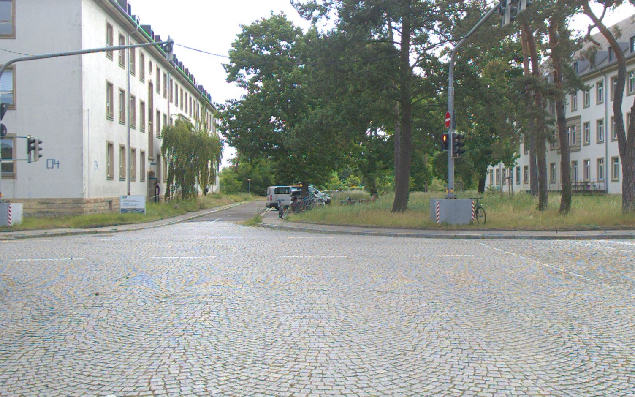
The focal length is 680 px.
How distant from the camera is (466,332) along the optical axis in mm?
7452

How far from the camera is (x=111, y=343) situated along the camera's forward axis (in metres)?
6.97

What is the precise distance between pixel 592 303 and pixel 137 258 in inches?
404

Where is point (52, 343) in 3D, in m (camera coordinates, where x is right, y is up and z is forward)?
(-2.69, -1.40, 7.02)

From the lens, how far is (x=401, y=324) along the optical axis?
7.77 m

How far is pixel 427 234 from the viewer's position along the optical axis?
23.6 meters

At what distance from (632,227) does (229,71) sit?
29.1 metres

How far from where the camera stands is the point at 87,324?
8.13 meters

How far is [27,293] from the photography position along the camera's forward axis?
10.6 meters

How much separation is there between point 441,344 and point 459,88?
2288 cm

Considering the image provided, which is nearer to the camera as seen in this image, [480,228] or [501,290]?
[501,290]

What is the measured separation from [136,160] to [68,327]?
41677 mm

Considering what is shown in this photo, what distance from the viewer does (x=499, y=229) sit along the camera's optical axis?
24.3 metres

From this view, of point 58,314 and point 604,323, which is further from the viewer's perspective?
point 58,314

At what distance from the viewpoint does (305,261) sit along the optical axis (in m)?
14.8

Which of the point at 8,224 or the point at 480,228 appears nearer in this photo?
the point at 480,228

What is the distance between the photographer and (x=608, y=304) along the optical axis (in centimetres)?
921

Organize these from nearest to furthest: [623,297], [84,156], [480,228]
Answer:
[623,297] < [480,228] < [84,156]

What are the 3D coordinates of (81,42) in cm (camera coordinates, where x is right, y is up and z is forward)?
(-1244, 784, 3621)

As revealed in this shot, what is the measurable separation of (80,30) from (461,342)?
112 feet

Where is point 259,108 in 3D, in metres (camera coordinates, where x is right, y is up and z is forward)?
(-3.63, 5.41, 42.85)

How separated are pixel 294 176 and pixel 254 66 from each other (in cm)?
742

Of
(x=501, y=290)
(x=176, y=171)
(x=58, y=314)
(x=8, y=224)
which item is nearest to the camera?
(x=58, y=314)
